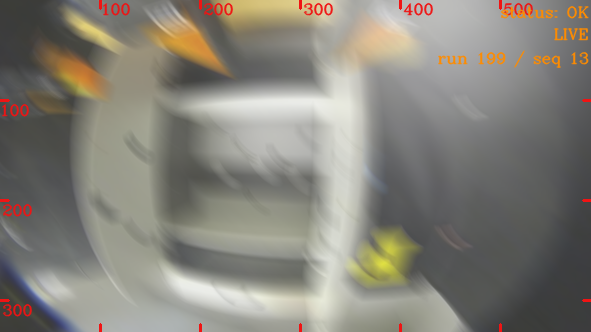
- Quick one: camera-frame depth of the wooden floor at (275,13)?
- 40.9 centimetres
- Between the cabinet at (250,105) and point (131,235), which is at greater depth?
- the cabinet at (250,105)
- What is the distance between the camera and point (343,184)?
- 28.2 centimetres
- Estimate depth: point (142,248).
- 36.2 centimetres
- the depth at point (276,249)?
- 51.6 centimetres
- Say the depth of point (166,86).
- 43.6 centimetres
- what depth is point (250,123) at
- 72.1 centimetres
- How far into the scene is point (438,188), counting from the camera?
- 78.1 centimetres
